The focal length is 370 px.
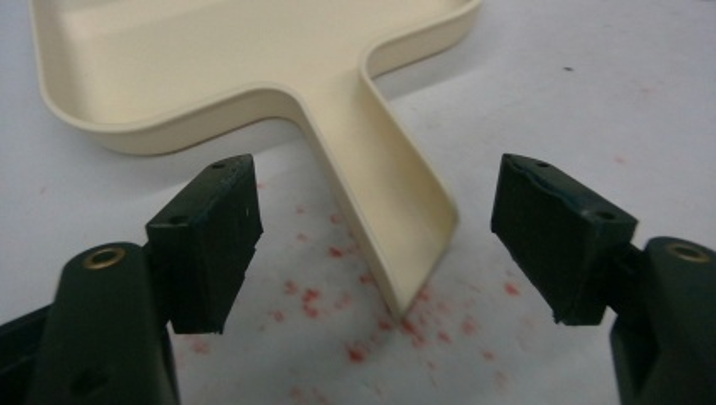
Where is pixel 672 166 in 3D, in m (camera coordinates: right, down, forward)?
(0.114, -0.013, 0.132)

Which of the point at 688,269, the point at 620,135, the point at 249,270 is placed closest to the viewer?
the point at 688,269

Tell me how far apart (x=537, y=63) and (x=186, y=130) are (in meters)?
0.143

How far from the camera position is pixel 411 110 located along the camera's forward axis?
0.143 metres

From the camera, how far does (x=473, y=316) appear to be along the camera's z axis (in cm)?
11.0

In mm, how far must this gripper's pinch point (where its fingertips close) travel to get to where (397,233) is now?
22

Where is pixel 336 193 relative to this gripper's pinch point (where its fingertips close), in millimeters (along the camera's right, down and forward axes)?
(-12, 1, 19)

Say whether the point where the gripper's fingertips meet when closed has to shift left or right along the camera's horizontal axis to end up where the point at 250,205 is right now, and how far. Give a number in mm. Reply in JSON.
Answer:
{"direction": "left", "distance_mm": 33}

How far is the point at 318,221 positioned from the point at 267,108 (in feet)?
0.159

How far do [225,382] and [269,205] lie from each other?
0.056 meters

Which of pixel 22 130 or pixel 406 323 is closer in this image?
pixel 406 323

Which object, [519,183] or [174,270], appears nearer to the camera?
[174,270]

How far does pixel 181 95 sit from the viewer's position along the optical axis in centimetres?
14.8

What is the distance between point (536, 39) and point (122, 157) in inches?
6.94

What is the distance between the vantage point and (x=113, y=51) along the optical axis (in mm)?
158

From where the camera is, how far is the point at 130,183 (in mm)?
131

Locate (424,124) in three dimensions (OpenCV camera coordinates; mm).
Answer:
(25, -30, 140)

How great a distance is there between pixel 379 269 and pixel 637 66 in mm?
141

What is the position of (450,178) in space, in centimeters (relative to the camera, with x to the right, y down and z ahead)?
(3.3, -0.9, 13.0)

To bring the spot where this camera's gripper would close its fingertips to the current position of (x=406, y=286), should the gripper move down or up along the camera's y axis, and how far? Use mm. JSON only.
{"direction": "down", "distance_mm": 30}

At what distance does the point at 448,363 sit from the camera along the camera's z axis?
10.4 cm

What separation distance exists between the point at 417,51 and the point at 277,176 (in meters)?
0.076

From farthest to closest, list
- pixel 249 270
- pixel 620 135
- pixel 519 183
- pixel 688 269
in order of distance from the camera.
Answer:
1. pixel 620 135
2. pixel 249 270
3. pixel 519 183
4. pixel 688 269

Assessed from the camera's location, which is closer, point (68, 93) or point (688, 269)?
point (688, 269)

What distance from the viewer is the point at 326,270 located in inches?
4.58

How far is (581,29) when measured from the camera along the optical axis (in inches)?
6.40

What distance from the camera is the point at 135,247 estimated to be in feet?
0.236
